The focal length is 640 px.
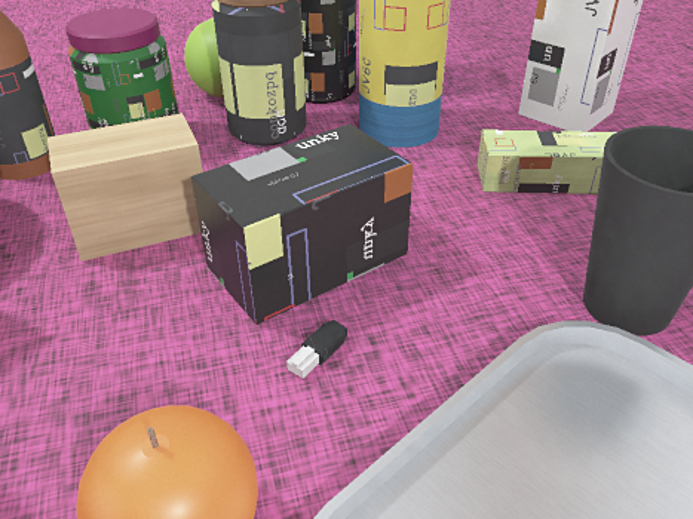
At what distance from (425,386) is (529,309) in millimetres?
96

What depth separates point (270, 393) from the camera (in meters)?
0.35

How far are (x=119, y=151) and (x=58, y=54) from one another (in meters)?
0.42

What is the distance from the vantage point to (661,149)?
0.37m

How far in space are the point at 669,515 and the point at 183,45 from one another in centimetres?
70.9

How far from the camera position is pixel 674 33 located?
0.80 metres

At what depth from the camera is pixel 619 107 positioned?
63.6cm

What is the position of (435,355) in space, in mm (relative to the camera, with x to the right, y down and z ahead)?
(53, 56, 376)

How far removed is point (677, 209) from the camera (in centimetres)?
31.9

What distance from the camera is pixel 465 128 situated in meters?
0.60

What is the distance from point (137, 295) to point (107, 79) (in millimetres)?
196

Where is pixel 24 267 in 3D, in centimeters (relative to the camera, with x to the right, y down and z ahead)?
(-22.3, 0.6, 44.3)

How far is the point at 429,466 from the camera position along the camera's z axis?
1.031ft

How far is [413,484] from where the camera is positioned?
30.7cm

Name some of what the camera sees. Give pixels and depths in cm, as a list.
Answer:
- box (303, 218): 37.2 cm
- plug (318, 347): 36.5 cm
- cup (659, 223): 32.8 cm
